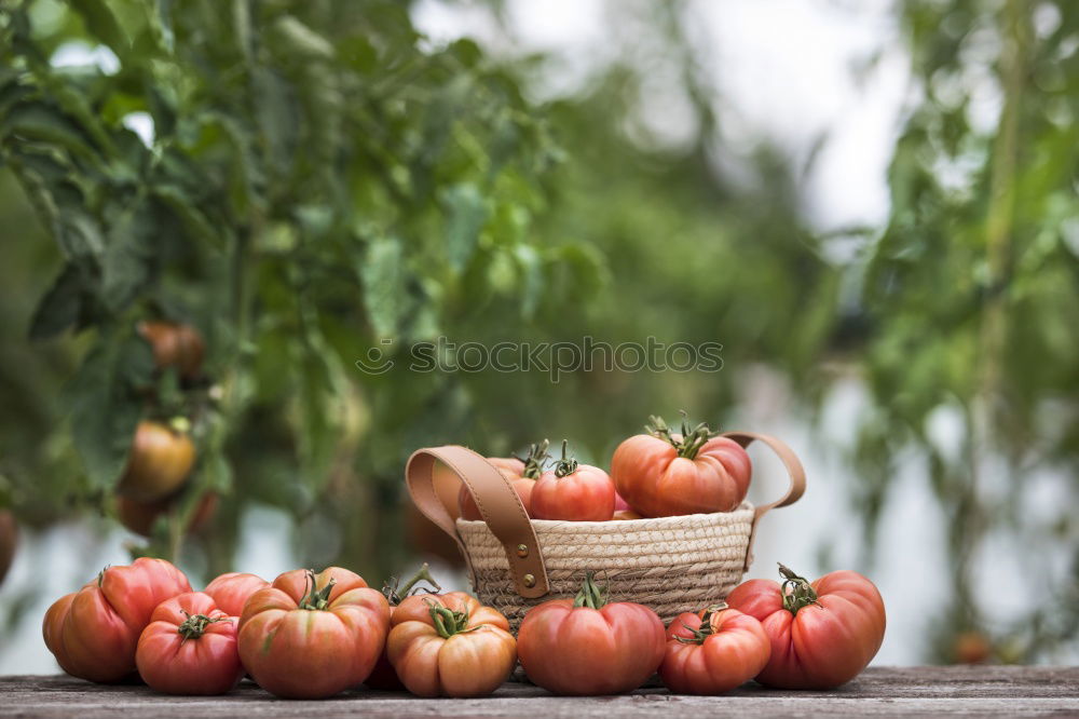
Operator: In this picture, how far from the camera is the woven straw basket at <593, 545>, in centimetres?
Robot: roughly 102.2 cm
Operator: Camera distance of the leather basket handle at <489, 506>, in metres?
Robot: roughly 1.003 m
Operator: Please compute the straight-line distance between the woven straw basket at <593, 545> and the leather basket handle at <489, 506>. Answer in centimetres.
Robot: roughly 7.1 cm
